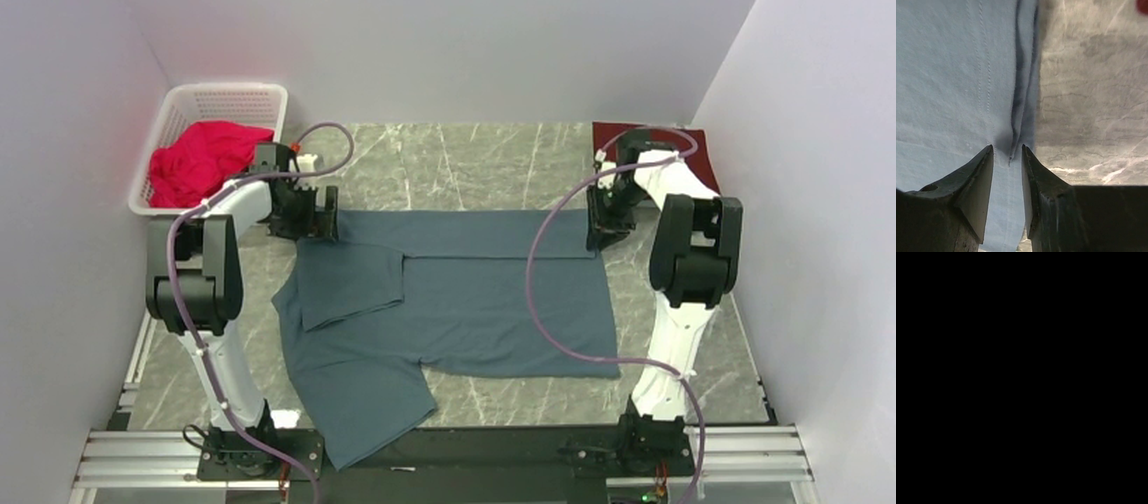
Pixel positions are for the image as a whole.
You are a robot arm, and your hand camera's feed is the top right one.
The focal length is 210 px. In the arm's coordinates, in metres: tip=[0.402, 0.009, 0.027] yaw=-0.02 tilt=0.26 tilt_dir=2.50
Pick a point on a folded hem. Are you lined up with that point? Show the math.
Folded hem: at (1023, 78)
Spot straight below the gripper: (1009, 141)
Gap right in the image ≈ 0.009 m
Gap up in the image ≈ 0.053 m
Image right, in the arm's axes = (cos(yaw), sin(yaw)) = (cos(-0.02), sin(-0.02)) = (1.000, -0.020)
Image up, in the arm's axes = (-sin(yaw), cos(yaw)) = (0.020, 1.000)
Move = gap right * image right + gap up * image up = 0.009 * (1.000, -0.020) + 0.053 * (0.020, 1.000) = (0.010, 0.053) m
New position = tip + move = (0.402, 0.009) + (0.010, 0.053) = (0.412, 0.062) m
Distance to move = sqrt(0.010^2 + 0.053^2) = 0.054 m
Lined up (within 0.02 m)? 0.054 >= 0.02, so no
